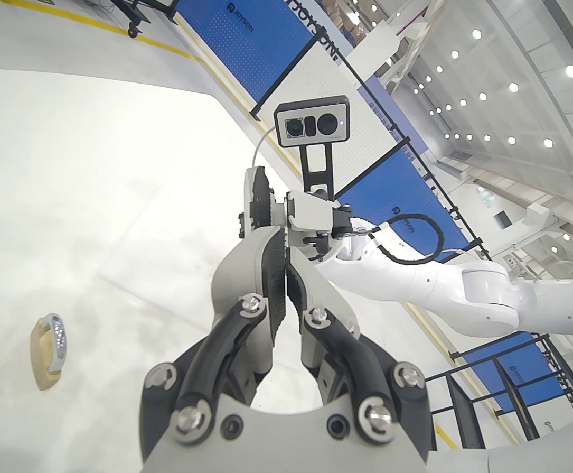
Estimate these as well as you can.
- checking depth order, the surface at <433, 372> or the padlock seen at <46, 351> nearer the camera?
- The padlock seen at <46, 351>.
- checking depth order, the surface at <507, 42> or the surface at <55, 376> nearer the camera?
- The surface at <55, 376>.
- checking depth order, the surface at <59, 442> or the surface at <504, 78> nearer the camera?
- The surface at <59, 442>.
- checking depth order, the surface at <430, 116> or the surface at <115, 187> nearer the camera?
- The surface at <115, 187>.
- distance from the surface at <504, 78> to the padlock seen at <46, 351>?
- ~704 cm.
